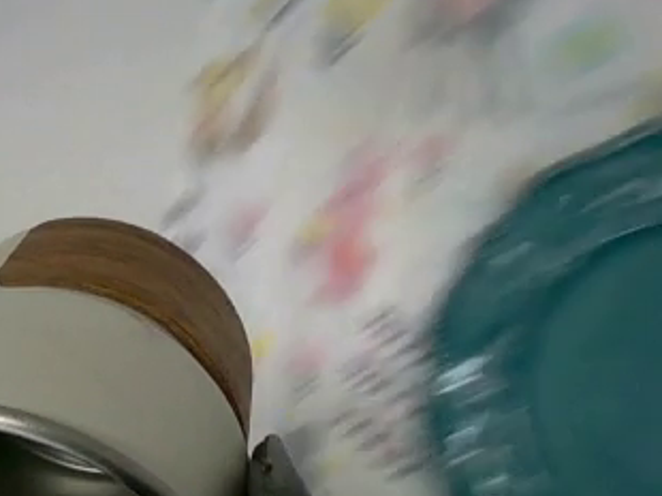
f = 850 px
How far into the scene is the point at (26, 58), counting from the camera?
Its depth is about 538 mm.
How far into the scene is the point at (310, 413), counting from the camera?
Its depth is about 393 mm.
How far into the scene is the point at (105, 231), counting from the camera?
Its depth is about 149 mm.
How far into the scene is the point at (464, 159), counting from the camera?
Its depth is about 378 mm.
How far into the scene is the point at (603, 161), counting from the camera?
Its depth is about 345 mm.
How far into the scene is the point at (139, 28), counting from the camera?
Its depth is about 491 mm.
